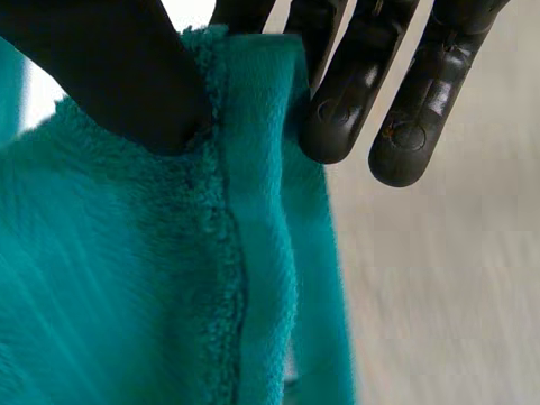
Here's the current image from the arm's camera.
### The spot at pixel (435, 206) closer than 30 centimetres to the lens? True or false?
false

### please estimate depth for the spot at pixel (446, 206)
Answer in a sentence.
Measured from the camera, the spot at pixel (446, 206) is 60.4 centimetres away.

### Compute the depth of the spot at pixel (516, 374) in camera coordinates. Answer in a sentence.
In this image, the depth of the spot at pixel (516, 374) is roughly 53.1 centimetres.

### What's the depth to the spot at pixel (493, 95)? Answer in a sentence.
Seen from the camera, the spot at pixel (493, 95) lies at a depth of 61.7 centimetres.

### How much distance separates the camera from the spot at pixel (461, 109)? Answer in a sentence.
The spot at pixel (461, 109) is at a depth of 62.8 centimetres.

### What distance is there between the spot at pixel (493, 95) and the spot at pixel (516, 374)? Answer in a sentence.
Going straight from the spot at pixel (493, 95) to the spot at pixel (516, 374) covers 36.2 centimetres.

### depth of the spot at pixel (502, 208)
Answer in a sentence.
Relative to the camera, the spot at pixel (502, 208) sits at a depth of 57.9 centimetres.

